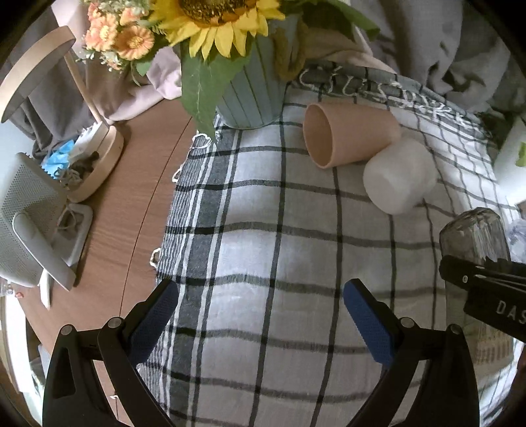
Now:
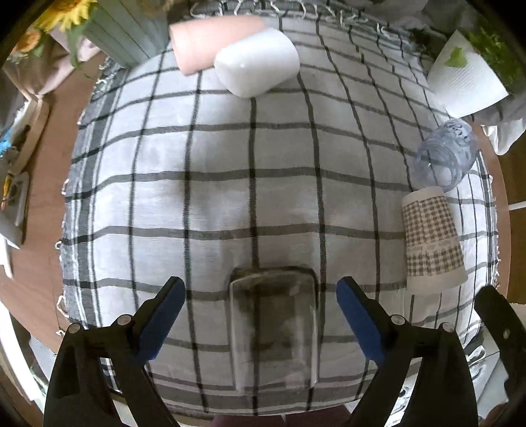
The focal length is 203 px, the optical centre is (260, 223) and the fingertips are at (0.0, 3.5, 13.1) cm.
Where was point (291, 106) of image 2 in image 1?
[419, 223]
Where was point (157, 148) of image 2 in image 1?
[302, 255]
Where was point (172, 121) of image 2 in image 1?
[314, 223]
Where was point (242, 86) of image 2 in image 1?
[396, 204]
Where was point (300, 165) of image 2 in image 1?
[426, 286]
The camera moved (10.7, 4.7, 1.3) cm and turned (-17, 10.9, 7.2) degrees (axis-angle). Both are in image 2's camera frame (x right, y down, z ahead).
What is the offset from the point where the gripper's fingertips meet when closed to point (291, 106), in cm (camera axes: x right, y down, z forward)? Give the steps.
Match in image 1: (419, 223)
Lens distortion: too large to triangulate
Depth ~ 18.6 cm
Right of the camera ~ 3.3 cm
Down from the camera ~ -12.3 cm
From the fingertips = (right, down, depth) - fingertips = (3.3, -12.3, 18.6) - (0.0, 3.5, 13.1) = (3.3, -15.8, 5.5) cm
Between the fingers? no
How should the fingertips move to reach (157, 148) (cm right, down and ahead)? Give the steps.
Match in image 1: (302, 255)
Lens distortion: too large to triangulate
Depth ~ 17.6 cm
Right of the camera ~ -10.4 cm
Down from the camera ~ -7.6 cm
From the fingertips = (right, down, depth) - fingertips = (-10.4, -7.6, 17.6) - (0.0, 3.5, 13.1) = (-10.4, -11.1, 4.5) cm
Between the fingers? no
